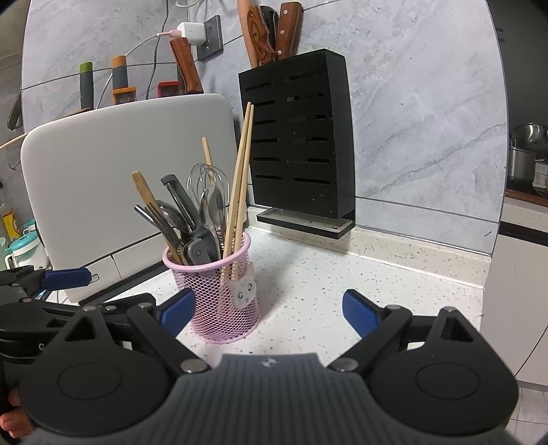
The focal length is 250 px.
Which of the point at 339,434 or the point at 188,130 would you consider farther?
the point at 188,130

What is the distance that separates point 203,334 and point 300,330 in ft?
0.339

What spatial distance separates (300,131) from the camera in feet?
1.064

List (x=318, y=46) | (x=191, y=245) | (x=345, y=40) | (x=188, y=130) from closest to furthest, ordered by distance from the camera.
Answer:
1. (x=191, y=245)
2. (x=345, y=40)
3. (x=318, y=46)
4. (x=188, y=130)

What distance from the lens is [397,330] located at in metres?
0.071

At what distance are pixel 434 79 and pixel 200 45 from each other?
1.547 feet

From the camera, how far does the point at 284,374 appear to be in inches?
2.08

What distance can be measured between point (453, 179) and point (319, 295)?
0.739 ft

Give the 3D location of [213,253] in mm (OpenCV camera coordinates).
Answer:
(-57, 23, 251)

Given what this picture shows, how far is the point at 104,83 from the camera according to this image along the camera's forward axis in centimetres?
36.3

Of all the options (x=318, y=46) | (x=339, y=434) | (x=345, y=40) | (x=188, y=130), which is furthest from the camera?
(x=188, y=130)

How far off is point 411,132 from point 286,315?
27.1 cm

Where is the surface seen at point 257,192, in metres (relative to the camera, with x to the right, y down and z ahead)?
(-0.023, -0.063, 0.425)

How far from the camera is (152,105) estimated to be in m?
0.331

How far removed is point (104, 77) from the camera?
1.177ft

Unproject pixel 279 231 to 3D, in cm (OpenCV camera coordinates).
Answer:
(1.6, 0.3, 48.1)

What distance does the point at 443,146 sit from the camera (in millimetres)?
248

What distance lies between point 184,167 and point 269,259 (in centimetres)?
20.6

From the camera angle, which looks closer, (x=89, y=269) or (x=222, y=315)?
(x=222, y=315)

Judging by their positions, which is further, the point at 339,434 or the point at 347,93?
the point at 347,93

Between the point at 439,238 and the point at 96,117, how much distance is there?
50.0 centimetres

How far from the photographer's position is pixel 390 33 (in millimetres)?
226

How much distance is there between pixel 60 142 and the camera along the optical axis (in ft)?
0.785
